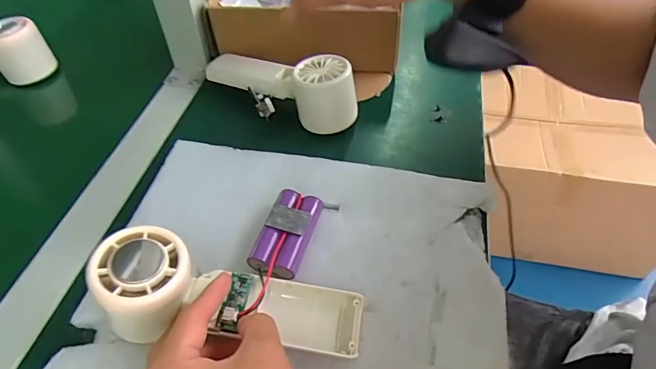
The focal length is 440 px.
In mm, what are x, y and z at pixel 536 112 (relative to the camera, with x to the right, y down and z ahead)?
(498, -172, 1059)

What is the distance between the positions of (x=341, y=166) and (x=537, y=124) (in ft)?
2.823

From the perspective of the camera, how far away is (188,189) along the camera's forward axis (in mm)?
367

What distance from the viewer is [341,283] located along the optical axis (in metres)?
0.312

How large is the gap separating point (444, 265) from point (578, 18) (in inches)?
7.99

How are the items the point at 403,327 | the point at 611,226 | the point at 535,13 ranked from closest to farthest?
the point at 403,327 < the point at 535,13 < the point at 611,226

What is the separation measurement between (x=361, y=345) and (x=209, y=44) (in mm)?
353

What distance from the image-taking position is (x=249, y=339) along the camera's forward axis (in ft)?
0.747

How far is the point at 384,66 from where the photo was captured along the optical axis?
474 millimetres

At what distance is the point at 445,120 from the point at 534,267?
870mm

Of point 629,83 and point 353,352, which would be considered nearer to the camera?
point 353,352

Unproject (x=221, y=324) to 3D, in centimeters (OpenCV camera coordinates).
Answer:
(-6.5, 8.5, 26.9)

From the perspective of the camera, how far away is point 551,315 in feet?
1.647

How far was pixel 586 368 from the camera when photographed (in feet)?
1.268

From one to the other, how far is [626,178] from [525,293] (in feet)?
1.226

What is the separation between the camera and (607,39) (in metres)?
0.336

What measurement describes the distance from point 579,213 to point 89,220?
0.963 m

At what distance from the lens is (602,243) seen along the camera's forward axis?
40.09 inches

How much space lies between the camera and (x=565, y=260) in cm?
111.9

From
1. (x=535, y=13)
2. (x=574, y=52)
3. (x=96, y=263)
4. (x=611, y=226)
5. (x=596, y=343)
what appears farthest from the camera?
(x=611, y=226)

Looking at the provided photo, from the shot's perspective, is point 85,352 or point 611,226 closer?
point 85,352

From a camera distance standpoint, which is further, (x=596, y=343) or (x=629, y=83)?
(x=596, y=343)

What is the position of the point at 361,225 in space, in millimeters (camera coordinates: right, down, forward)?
(26, 32, 343)
